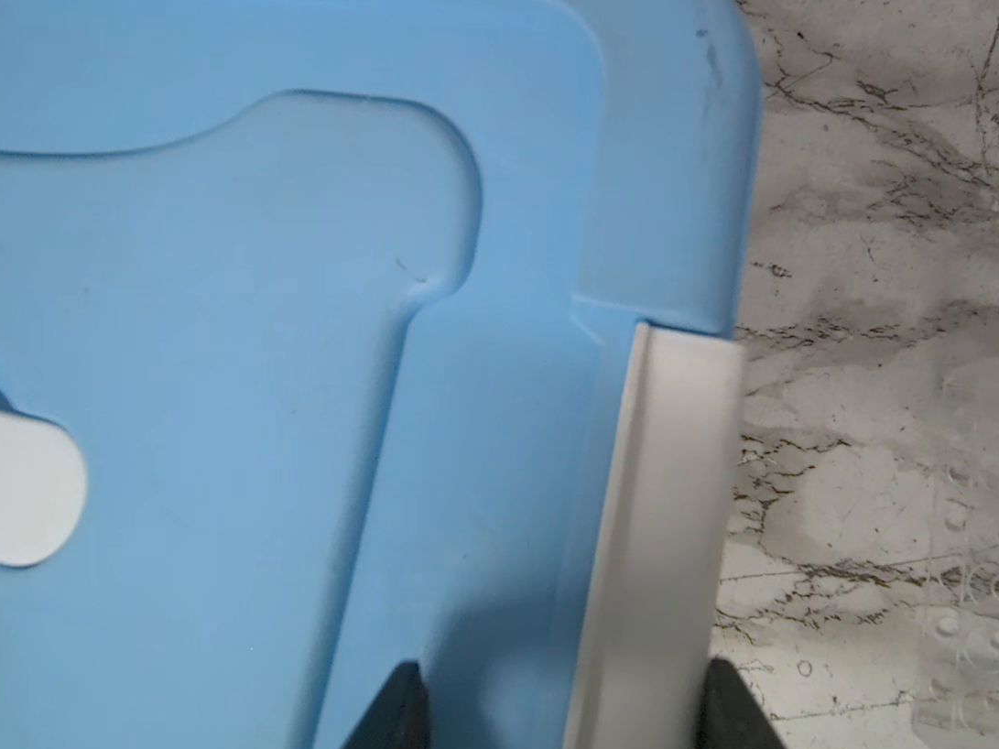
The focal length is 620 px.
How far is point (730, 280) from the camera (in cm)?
9.7
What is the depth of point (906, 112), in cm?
27.6
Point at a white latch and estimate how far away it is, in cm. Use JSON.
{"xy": [646, 549], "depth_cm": 9.0}
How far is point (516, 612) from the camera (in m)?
0.094
